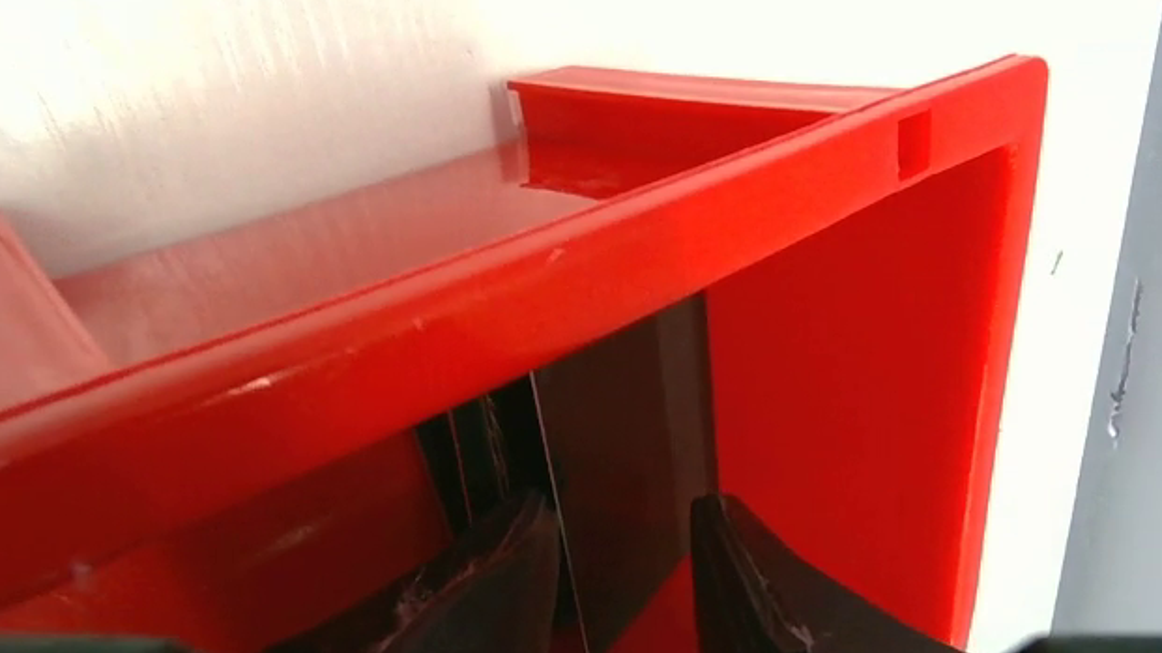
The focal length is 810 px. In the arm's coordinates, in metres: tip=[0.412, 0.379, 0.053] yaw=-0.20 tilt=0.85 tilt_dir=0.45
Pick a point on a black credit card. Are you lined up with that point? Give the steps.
Black credit card: at (639, 455)
Spot straight below the gripper: (605, 483)
Gap right in the picture ≈ 0.010 m
Gap up in the picture ≈ 0.002 m
Picture right, in the arm's axes = (cos(yaw), sin(yaw)) = (cos(-0.20), sin(-0.20)) = (0.980, -0.199)
Picture up, in the arm's axes = (-sin(yaw), cos(yaw)) = (0.199, 0.980)
Move = gap right × picture right + gap up × picture up = 0.010 × (0.980, -0.199) + 0.002 × (0.199, 0.980) = (0.010, 0.000) m
Target = tip + move = (0.412, 0.379) + (0.010, 0.000) = (0.422, 0.379) m
Length of the move = √(0.010² + 0.000²) = 0.010 m
Lined up (within 0.02 m)? 0.010 < 0.02, so yes
